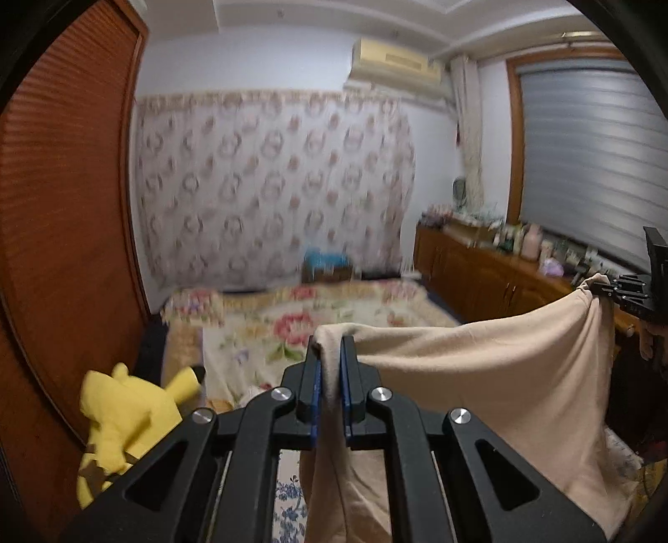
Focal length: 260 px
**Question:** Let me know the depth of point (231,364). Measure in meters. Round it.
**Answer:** Maybe 0.81 m.

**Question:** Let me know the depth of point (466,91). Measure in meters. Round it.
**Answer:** Maybe 1.52 m.

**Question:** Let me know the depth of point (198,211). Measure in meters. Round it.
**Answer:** Maybe 1.66 m.

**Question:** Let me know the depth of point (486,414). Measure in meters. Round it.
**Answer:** Maybe 0.11 m.

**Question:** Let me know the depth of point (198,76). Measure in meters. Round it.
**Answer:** Maybe 1.27 m.

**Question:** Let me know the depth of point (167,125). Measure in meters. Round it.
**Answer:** Maybe 1.34 m.

